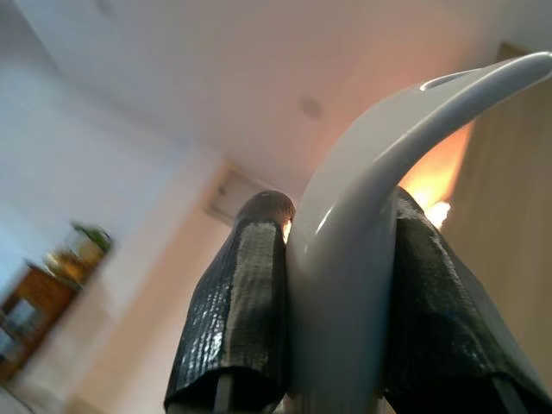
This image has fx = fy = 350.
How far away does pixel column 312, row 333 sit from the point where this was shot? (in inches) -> 2.5 in
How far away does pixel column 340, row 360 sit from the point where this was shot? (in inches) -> 2.4 in
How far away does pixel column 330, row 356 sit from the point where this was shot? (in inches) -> 2.4 in
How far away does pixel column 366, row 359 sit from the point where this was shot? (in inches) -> 2.4 in
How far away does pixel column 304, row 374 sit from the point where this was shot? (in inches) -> 2.5 in
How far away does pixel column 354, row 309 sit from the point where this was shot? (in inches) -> 2.4 in
